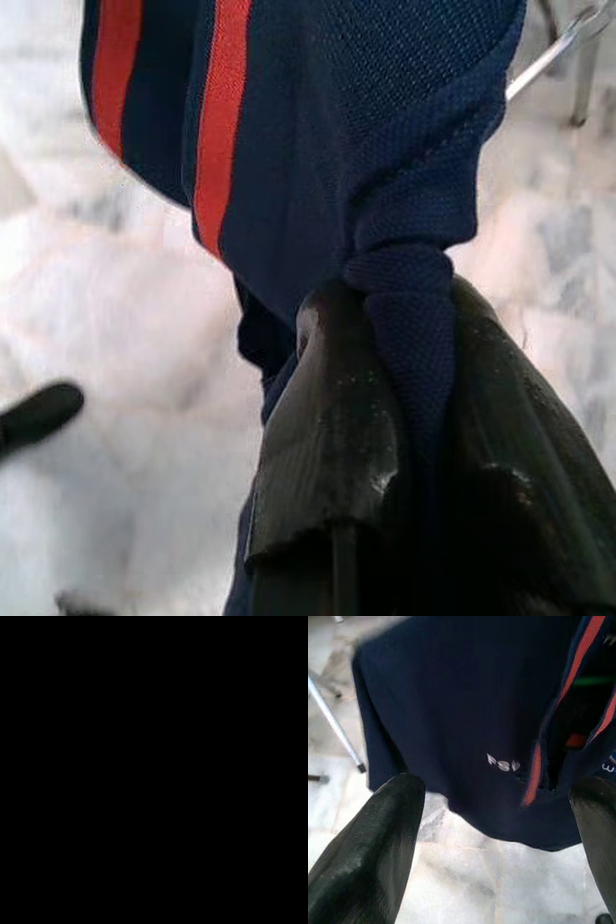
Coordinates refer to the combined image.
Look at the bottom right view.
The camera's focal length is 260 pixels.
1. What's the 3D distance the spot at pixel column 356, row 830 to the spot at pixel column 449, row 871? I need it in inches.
Roughly 30.7 inches.
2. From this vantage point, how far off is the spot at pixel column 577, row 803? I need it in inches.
Estimated at 3.6 inches.
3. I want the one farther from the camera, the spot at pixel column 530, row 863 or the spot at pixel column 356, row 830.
The spot at pixel column 530, row 863, by depth.
